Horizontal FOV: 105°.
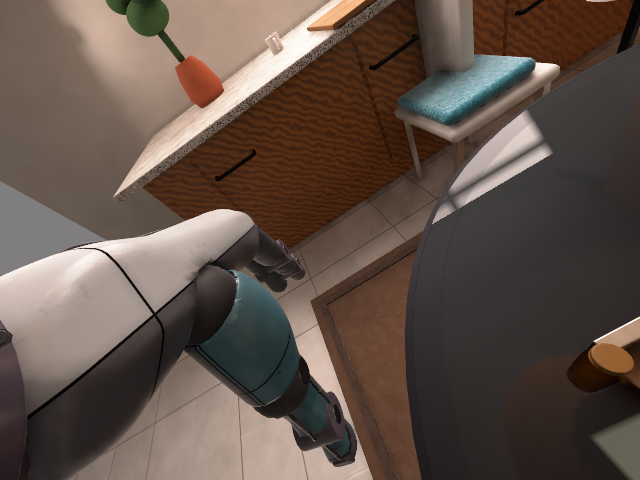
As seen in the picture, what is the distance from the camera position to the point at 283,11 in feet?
5.394

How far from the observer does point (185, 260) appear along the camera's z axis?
0.281 ft

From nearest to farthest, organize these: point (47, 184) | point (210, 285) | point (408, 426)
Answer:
1. point (210, 285)
2. point (408, 426)
3. point (47, 184)

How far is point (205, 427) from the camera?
1.268 meters

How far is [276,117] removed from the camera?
1231mm

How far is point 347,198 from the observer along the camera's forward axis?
5.505 ft

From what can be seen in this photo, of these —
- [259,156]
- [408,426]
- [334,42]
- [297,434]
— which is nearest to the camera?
[297,434]

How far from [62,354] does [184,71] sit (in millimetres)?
1740

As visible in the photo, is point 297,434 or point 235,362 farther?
point 297,434

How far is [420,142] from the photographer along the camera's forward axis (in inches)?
62.38

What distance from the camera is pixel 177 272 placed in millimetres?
80

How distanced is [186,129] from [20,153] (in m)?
1.392

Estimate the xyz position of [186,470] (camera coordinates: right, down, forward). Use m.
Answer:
(-0.646, 1.115, 1.181)

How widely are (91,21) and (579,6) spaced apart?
9.105 ft

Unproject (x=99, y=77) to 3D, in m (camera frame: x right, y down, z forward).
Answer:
(-1.414, -1.042, 1.565)

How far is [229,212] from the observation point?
0.140 metres

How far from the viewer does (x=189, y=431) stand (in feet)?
4.255

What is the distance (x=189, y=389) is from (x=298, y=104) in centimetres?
173.0

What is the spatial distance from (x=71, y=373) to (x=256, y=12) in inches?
86.99

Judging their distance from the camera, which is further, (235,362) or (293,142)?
(293,142)

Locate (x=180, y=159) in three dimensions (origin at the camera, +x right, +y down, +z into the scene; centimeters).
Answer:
(-69.3, -40.0, 121.3)

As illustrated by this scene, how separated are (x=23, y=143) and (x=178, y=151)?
1.487 metres

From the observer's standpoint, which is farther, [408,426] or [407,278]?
[407,278]
